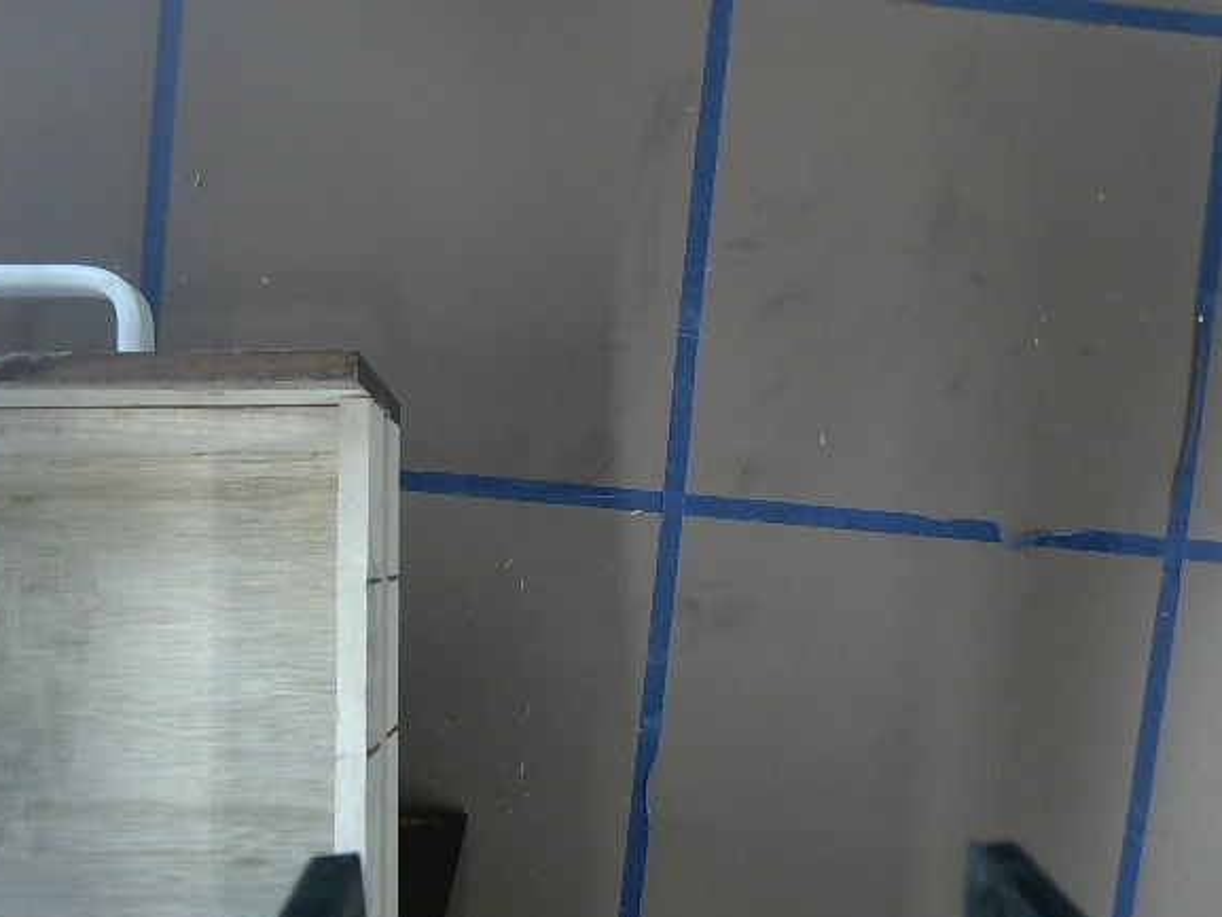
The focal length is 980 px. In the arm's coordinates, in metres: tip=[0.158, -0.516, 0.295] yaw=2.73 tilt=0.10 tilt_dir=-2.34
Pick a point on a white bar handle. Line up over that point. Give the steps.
White bar handle: pixel (136, 312)
Spot straight below the gripper: (595, 628)
Error right in the image ≈ -0.149 m
Error up in the image ≈ 0.123 m
Image right, in the arm's axes = (cos(yaw), sin(yaw)) = (cos(2.73), sin(2.73)) = (-0.916, 0.400)
Image up, in the arm's axes = (-sin(yaw), cos(yaw)) = (-0.400, -0.916)
Move = error right × image right + error up × image up = -0.149 × (-0.916, 0.400) + 0.123 × (-0.400, -0.916) = (0.087, -0.172) m
New position = tip + move = (0.158, -0.516) + (0.087, -0.172) = (0.245, -0.688) m
Distance to move = √(0.087² + (-0.172)²) = 0.193 m
Lined up before the move (within 0.02 m)? 0.193 ≥ 0.02, so no
